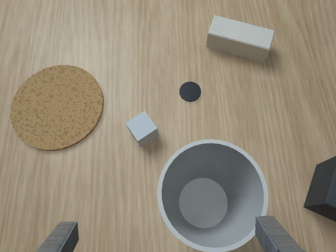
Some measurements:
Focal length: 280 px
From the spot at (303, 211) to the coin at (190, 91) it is 17 centimetres.
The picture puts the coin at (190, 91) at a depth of 32 centimetres.
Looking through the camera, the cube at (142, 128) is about 29 centimetres away.
